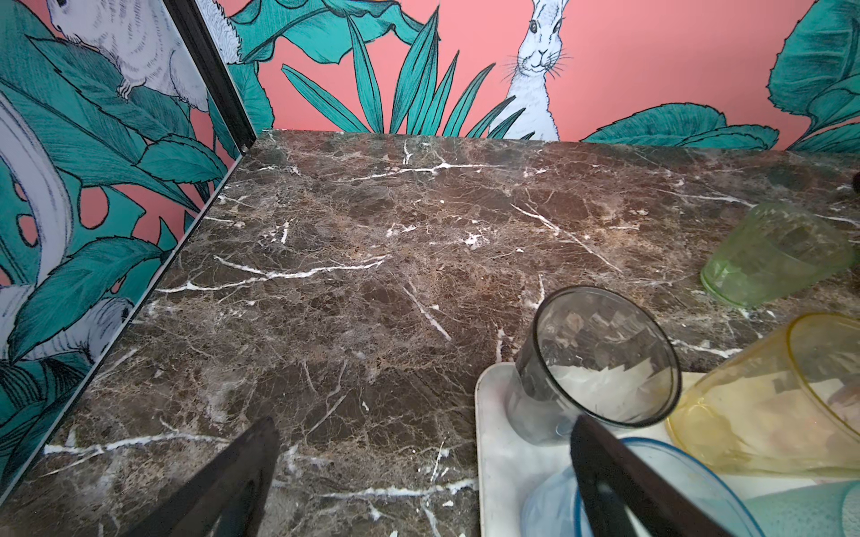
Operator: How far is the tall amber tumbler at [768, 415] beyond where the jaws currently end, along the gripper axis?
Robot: 67 millimetres forward.
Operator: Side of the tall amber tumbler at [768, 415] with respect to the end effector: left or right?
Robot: It's right for the tall amber tumbler at [768, 415].
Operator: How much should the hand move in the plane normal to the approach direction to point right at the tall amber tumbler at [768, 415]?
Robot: Shift 224 millimetres right and 82 millimetres down.
